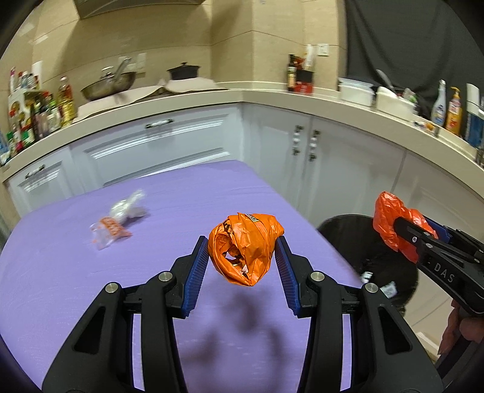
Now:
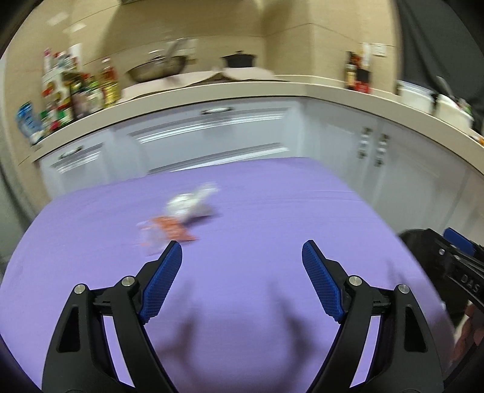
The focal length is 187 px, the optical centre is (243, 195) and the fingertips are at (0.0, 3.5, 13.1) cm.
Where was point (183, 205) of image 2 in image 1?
[121, 209]
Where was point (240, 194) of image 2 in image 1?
[168, 197]
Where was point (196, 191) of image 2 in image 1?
[129, 197]
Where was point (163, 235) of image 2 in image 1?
[107, 232]
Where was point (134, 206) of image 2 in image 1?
[88, 215]
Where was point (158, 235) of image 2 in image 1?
[104, 233]
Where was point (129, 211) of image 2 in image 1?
[85, 218]
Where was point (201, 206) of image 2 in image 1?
[134, 208]
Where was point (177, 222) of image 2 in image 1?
[115, 222]
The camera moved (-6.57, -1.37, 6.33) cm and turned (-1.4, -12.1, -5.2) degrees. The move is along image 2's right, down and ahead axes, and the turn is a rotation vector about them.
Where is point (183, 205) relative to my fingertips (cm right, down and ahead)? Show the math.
In image 1: (121, 209)
Lens distortion: too large to triangulate
Estimated depth ≈ 23.8 cm
Right of the camera ≈ -7.9 cm
Down from the camera ≈ 1.3 cm
Offset = (right, down, depth) − fingertips = (-7.9, 1.3, 23.8) − (0.0, 3.5, 13.1) = (-7.9, -2.2, 10.7) cm
Between the fingers? no
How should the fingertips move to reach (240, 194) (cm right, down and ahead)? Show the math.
In image 1: (168, 197)
Lens distortion: too large to triangulate
Estimated depth ≈ 31.1 cm
Right of the camera = (x − centre x) × depth / focal length = (240 − 243) × 31.1 / 187 = -0.5 cm
Down from the camera = (y − centre y) × depth / focal length = (194 − 195) × 31.1 / 187 = -0.2 cm
Offset = (right, down, depth) − fingertips = (-0.5, -0.2, 31.1) − (0.0, 3.5, 13.1) = (-0.5, -3.7, 18.0) cm
Between the fingers? no
